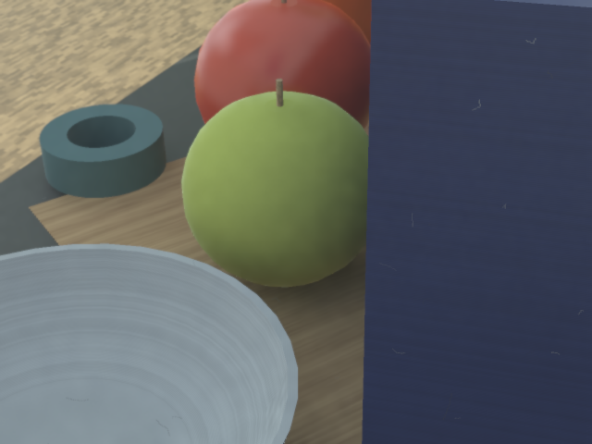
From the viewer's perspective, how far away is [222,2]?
10.712 feet

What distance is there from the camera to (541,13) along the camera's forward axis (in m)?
0.19

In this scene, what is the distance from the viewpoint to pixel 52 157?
0.46 metres

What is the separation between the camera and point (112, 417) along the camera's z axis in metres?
0.34

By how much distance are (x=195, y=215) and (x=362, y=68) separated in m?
0.11

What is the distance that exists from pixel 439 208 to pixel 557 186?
2.6 cm

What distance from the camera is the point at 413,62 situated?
8.04 inches

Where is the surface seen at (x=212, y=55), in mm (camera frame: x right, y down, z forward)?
(-37, -73, 441)

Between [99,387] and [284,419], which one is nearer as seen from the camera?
[284,419]

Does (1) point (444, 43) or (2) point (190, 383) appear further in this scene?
(2) point (190, 383)

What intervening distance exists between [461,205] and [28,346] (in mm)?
193

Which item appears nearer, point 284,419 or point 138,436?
point 284,419

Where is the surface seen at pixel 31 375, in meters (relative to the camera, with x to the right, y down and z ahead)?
(-0.092, 0.053, 0.350)

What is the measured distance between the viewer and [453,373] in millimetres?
245

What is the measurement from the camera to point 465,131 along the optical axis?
0.687 feet

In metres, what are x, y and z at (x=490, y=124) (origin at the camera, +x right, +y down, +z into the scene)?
(0.040, -0.020, 0.207)

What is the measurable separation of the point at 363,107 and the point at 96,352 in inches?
6.58

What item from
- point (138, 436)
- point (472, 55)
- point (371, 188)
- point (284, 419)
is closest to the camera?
point (472, 55)

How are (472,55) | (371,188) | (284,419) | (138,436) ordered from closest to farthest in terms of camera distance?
1. (472,55)
2. (371,188)
3. (284,419)
4. (138,436)

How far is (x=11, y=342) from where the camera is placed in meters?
0.35

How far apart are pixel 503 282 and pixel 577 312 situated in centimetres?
1.8

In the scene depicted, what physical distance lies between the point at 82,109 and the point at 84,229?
8.1 centimetres

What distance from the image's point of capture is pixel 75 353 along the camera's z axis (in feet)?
1.17
